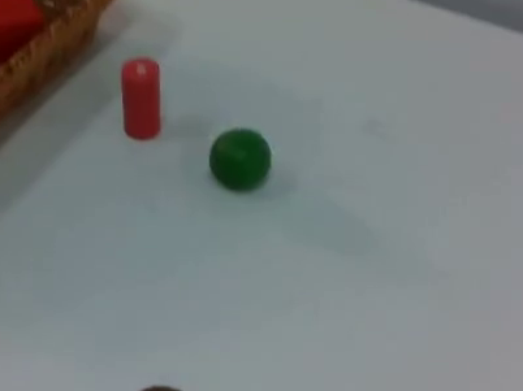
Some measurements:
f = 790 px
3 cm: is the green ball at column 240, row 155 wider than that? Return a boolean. true
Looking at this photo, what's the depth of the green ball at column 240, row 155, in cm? I'd estimate 55.9 cm.
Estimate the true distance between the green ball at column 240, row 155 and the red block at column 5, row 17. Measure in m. approx 0.226 m
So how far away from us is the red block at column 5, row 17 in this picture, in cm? About 63.3 cm.
